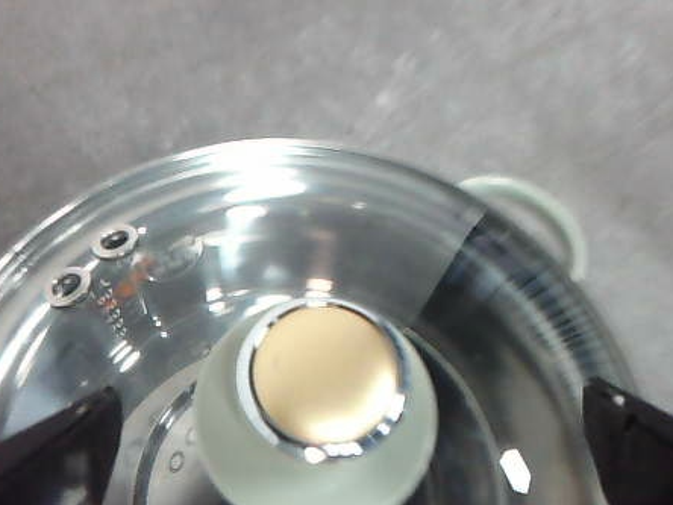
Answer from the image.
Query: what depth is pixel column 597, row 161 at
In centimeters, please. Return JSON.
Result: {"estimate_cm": 49.1}
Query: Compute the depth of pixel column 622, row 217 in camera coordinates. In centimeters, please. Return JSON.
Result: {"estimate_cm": 46.6}
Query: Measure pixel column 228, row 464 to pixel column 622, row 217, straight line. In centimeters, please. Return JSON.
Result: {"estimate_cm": 36.1}
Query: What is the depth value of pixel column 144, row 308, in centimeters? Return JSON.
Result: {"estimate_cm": 27.1}
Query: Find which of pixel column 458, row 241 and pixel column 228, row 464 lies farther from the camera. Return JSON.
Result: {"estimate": "pixel column 458, row 241"}
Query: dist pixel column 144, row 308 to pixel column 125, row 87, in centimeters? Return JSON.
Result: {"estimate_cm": 26.3}
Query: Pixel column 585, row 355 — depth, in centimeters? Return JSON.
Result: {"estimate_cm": 27.1}
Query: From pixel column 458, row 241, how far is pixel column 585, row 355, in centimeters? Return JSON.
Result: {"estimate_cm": 6.9}
